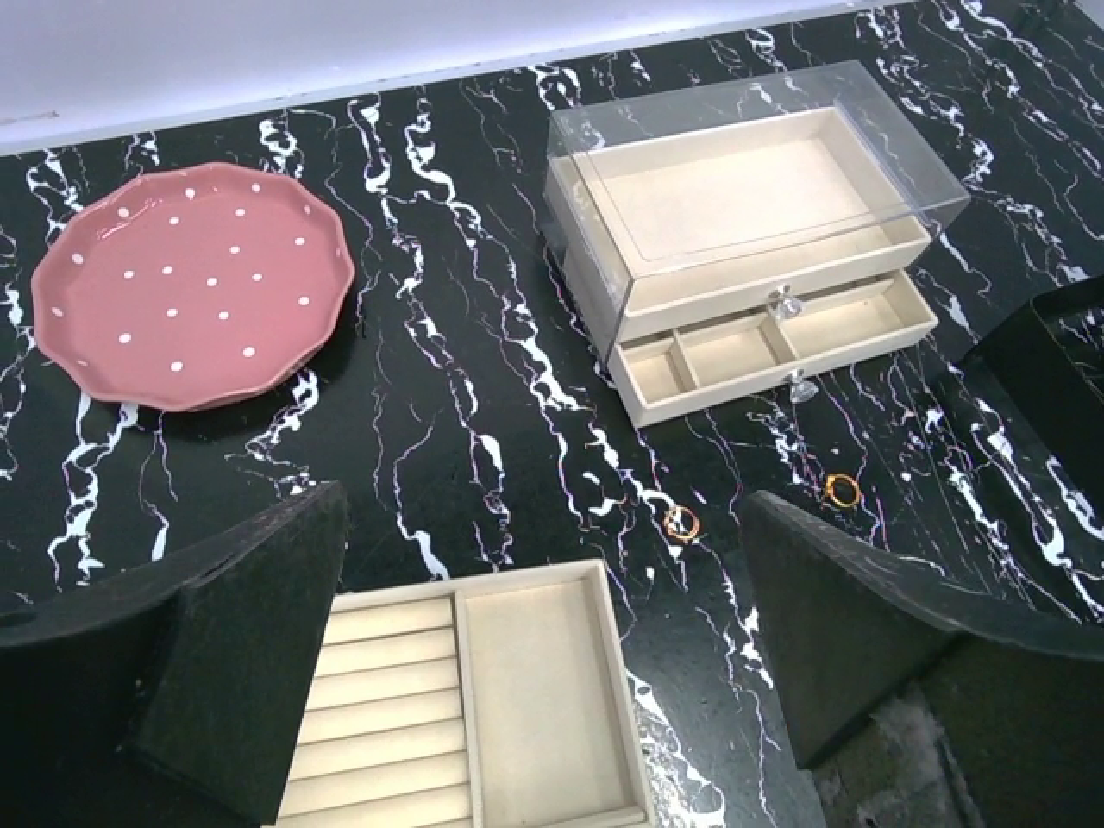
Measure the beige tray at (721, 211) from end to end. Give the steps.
Actual size ≈ 20.2 cm
Opposite edges: (574, 254), (883, 173)
Size in the image = sqrt((883 - 574)^2 + (254 - 173)^2) = 319 px
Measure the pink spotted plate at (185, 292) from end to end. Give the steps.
Actual size ≈ 19.4 cm
Opposite edges: (36, 316), (351, 259)
Size in the image = sqrt((351 - 36)^2 + (316 - 259)^2) = 320 px
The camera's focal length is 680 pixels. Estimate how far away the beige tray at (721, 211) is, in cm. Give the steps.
Depth = focal length * actual size / size in the image = 680 * 20.2 / 319 = 43.1 cm
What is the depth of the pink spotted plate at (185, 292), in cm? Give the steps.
Depth = focal length * actual size / size in the image = 680 * 19.4 / 320 = 41.2 cm
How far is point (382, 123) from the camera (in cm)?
54.2
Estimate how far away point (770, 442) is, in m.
0.444
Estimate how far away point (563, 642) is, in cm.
37.2
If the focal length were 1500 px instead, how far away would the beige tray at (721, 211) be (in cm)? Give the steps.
Depth = focal length * actual size / size in the image = 1500 * 20.2 / 319 = 95.0 cm
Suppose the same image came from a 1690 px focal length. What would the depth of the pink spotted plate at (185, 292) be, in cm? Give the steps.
Depth = focal length * actual size / size in the image = 1690 * 19.4 / 320 = 102.5 cm
